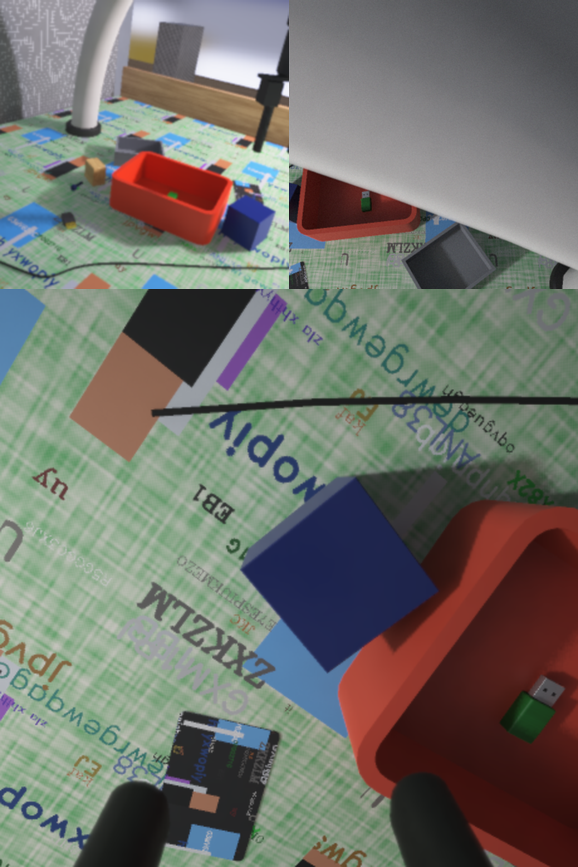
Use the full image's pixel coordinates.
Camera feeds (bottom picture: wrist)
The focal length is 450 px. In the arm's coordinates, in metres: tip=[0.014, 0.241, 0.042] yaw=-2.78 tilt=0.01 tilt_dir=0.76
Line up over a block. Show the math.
Block: at (337, 572)
Going straight down, the gripper lands at: (278, 612)
Offset right in the image: about 0.022 m
Offset up in the image: about 0.031 m
Image right, in the arm's axes = (cos(yaw), sin(yaw)) = (cos(-2.78), sin(-2.78)) = (-0.935, -0.354)
Image up, in the arm's axes = (-sin(yaw), cos(yaw)) = (0.354, -0.935)
Move = offset right * image right + offset up * image up = 0.022 * (-0.935, -0.354) + 0.031 * (0.354, -0.935) = (-0.010, -0.037) m
Target = tip + move = (0.014, 0.241) + (-0.010, -0.037) = (0.004, 0.204) m
Length of the move = sqrt((-0.010)^2 + (-0.037)^2) = 0.038 m
Lined up before moving (within 0.02 m)? 0.038 >= 0.02, so no
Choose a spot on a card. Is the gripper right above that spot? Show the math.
Card: at (216, 783)
Going straight down, the gripper lands at: (278, 612)
Offset right in the image: about -0.035 m
Offset up in the image: about -0.096 m
Image right, in the arm's axes = (cos(yaw), sin(yaw)) = (cos(-2.78), sin(-2.78)) = (-0.935, -0.354)
Image up, in the arm's axes = (-sin(yaw), cos(yaw)) = (0.354, -0.935)
Move = offset right * image right + offset up * image up = -0.035 * (-0.935, -0.354) + (-0.096) * (0.354, -0.935) = (-0.001, 0.102) m
Target = tip + move = (0.014, 0.241) + (-0.001, 0.102) = (0.013, 0.343) m
Length of the move = sqrt((-0.001)^2 + 0.102^2) = 0.102 m
Lined up (within 0.02 m)? 0.102 >= 0.02, so no
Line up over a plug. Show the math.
Plug: at (531, 710)
Going straight down, the gripper lands at: (278, 612)
Offset right in the image: about 0.125 m
Offset up in the image: about -0.048 m
Image right, in the arm's axes = (cos(yaw), sin(yaw)) = (cos(-2.78), sin(-2.78)) = (-0.935, -0.354)
Image up, in the arm's axes = (-sin(yaw), cos(yaw)) = (0.354, -0.935)
Move = offset right * image right + offset up * image up = 0.125 * (-0.935, -0.354) + (-0.048) * (0.354, -0.935) = (-0.134, 0.001) m
Target = tip + move = (0.014, 0.241) + (-0.134, 0.001) = (-0.120, 0.242) m
Length of the move = sqrt((-0.134)^2 + 0.001^2) = 0.134 m
Lined up before moving (within 0.02 m)? 0.134 >= 0.02, so no
